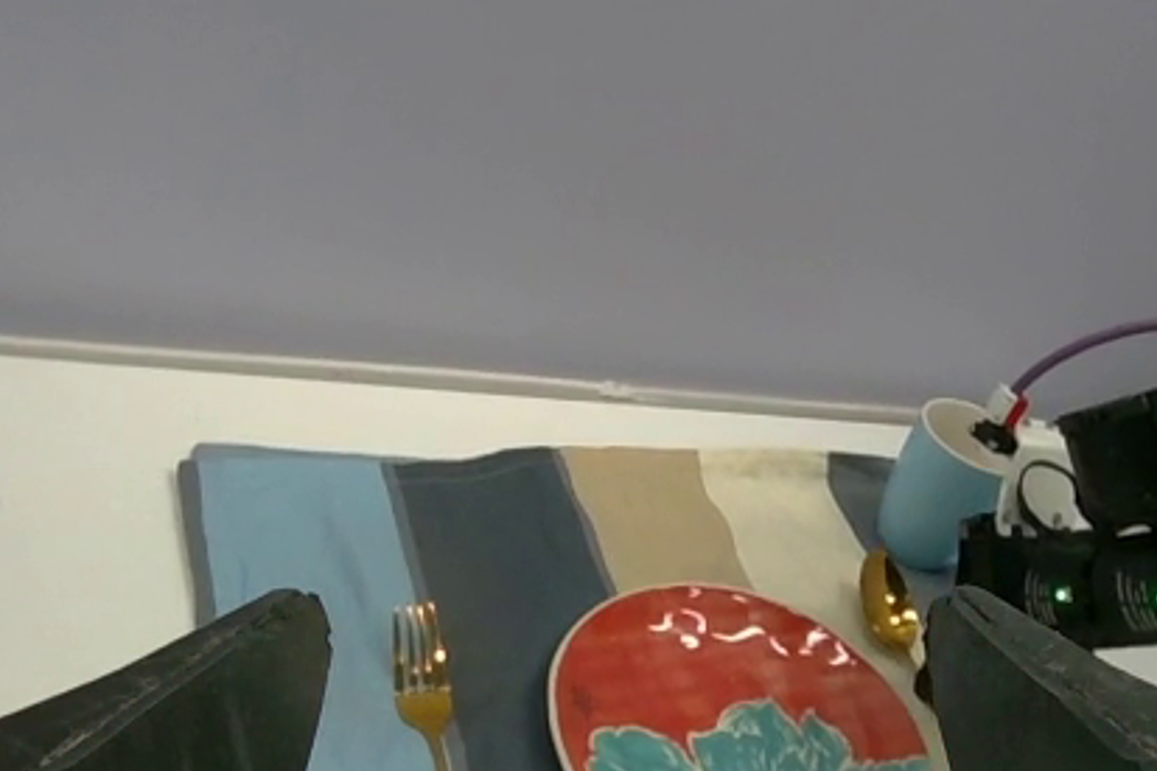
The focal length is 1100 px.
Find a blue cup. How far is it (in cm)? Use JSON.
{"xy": [945, 480], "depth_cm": 73.4}
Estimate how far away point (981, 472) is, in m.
0.720
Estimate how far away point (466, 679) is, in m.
0.568
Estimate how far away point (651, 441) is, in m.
0.802
